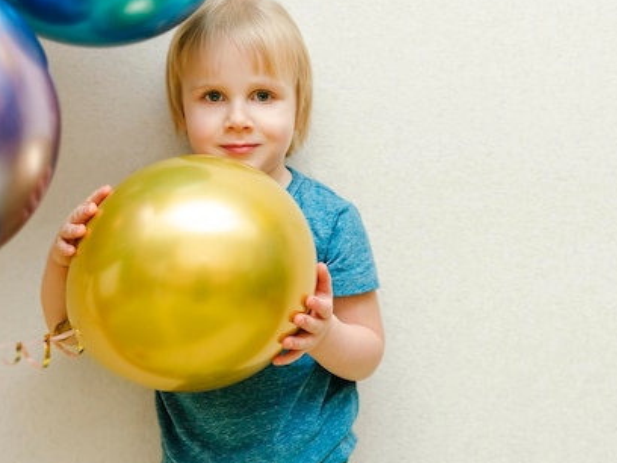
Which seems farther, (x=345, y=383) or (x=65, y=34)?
(x=345, y=383)

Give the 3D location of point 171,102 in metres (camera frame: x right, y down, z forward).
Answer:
(-0.17, -0.16, 1.07)

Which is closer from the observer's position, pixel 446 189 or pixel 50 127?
pixel 50 127

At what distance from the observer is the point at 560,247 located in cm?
112

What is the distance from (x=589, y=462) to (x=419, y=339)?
0.27 metres

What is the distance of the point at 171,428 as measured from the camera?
1.04 m

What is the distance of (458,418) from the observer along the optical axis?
1.12 metres

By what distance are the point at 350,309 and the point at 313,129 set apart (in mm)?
244

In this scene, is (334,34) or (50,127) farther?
(334,34)

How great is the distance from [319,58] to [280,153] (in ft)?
0.58

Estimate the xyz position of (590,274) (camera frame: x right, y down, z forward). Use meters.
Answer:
(0.37, 0.06, 1.12)

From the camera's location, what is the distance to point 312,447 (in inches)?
39.0

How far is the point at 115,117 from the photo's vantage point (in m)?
1.11

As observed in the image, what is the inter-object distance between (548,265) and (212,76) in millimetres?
496

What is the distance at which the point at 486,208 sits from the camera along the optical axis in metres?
1.12

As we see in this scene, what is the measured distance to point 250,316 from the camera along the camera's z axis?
74 cm

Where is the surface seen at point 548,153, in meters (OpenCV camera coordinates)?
(0.31, -0.10, 1.12)

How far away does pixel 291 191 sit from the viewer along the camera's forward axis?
1.03 meters

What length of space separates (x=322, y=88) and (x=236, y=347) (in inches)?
18.2

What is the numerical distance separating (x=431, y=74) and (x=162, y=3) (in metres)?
0.44

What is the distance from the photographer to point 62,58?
1.09 meters
